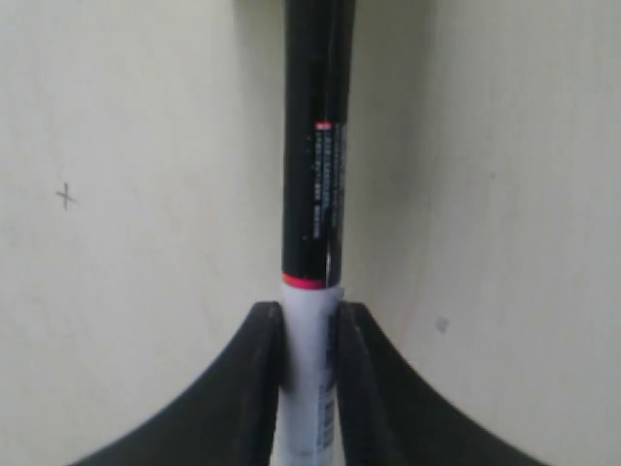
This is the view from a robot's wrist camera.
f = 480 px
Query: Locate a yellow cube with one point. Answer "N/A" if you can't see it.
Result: N/A
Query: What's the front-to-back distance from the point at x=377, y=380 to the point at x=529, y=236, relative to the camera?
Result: Around 2.0 inches
